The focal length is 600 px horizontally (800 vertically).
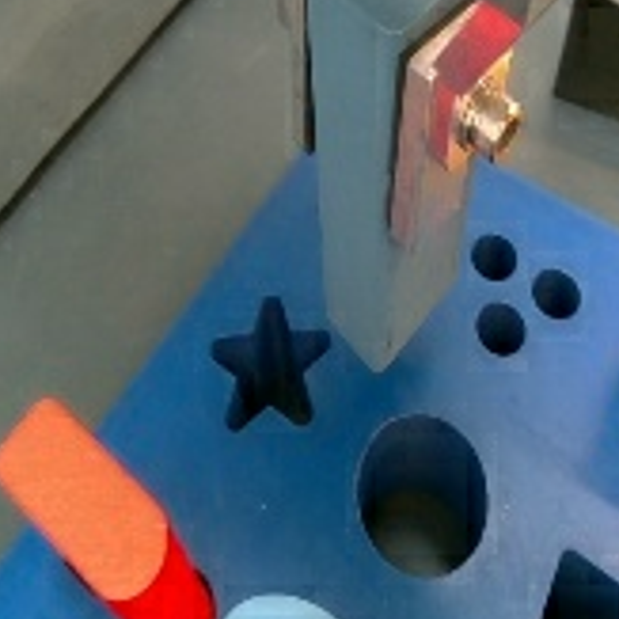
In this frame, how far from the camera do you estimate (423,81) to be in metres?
0.117

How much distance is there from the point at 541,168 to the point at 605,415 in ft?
0.499

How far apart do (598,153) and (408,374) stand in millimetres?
189

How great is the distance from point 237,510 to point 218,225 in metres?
0.153

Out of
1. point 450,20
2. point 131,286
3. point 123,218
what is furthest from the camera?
point 123,218

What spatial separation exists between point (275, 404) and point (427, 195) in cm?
11.0

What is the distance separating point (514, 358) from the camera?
217 mm

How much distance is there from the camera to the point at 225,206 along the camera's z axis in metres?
0.331

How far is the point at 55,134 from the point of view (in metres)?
0.356

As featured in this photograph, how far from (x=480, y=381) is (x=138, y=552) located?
0.126 meters

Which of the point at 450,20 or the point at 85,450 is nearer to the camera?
the point at 450,20

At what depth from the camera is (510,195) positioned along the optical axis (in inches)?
9.93

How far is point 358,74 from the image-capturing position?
0.130m

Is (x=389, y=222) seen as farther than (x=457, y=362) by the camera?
No

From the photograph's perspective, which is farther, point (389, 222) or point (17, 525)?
point (17, 525)

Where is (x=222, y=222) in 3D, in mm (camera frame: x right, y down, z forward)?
(-47, -36, 327)

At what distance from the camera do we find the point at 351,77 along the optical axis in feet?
0.435

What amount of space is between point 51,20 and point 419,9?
1.014 feet

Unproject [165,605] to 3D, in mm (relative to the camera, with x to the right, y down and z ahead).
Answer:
(-36, 56, 153)

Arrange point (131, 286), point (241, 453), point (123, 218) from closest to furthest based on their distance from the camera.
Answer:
point (241, 453) < point (131, 286) < point (123, 218)

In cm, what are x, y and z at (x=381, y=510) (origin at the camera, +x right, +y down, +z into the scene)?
(3.0, 6.1, 24.3)

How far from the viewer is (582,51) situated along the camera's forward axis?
327 mm

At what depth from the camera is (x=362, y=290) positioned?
185 millimetres
